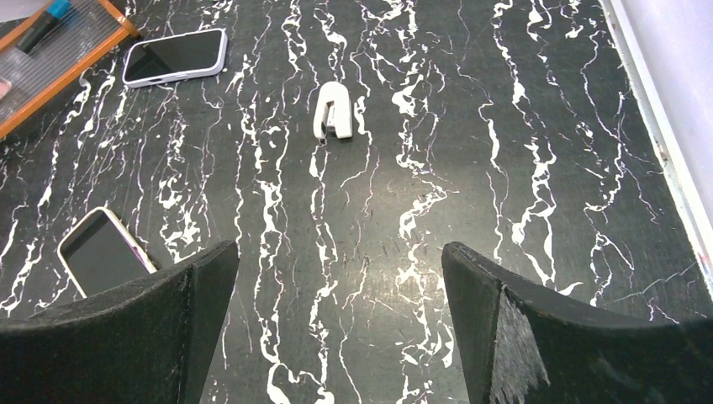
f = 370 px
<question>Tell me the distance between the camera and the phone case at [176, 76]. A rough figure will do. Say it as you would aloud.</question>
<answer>Four hundred ninety-nine millimetres</answer>
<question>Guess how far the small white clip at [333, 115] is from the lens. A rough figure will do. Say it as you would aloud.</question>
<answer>Four hundred eight millimetres</answer>
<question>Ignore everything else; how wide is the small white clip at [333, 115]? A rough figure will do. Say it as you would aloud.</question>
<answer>Thirty-nine millimetres</answer>
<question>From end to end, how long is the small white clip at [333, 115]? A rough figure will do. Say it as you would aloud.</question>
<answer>Sixty-one millimetres</answer>
